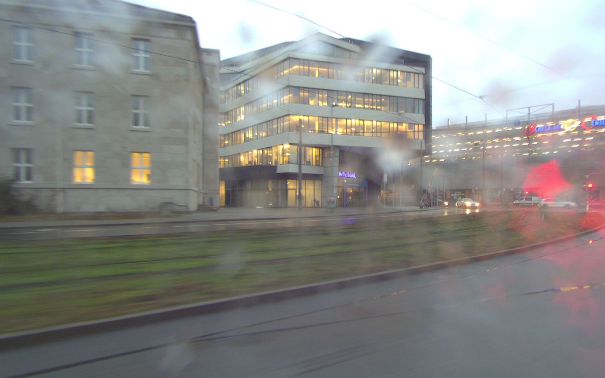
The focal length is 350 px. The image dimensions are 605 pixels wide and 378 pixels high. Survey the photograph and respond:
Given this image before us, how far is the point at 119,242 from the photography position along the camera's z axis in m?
9.54

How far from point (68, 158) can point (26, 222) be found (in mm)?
7586

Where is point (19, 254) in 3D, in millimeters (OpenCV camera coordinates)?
(-6025, 1339, 7640)

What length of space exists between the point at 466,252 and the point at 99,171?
72.0 ft

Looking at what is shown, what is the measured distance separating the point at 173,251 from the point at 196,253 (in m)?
0.60

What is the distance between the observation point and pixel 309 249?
28.6 ft

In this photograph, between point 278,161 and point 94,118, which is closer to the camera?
point 94,118

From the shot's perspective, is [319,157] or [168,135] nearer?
[168,135]

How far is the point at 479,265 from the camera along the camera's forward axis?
7356 mm

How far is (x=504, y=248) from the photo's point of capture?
9034 millimetres

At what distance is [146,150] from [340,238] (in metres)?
17.8

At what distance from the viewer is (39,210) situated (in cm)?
1984

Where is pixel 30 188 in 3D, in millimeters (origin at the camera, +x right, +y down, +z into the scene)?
(-16293, -45, 21490)

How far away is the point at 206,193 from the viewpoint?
3535 centimetres

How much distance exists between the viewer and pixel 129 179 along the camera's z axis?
22789 millimetres

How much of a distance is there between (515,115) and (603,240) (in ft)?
38.8

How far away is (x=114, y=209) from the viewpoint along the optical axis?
22.4 meters

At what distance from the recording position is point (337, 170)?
174 ft

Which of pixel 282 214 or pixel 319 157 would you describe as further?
pixel 319 157

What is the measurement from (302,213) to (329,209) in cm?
554

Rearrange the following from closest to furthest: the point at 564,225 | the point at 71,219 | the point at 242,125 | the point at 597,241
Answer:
the point at 597,241
the point at 564,225
the point at 71,219
the point at 242,125

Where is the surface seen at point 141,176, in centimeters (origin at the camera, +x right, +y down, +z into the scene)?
(-1046, -79, 2310)

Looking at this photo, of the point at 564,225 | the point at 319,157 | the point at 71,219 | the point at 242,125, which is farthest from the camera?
the point at 242,125
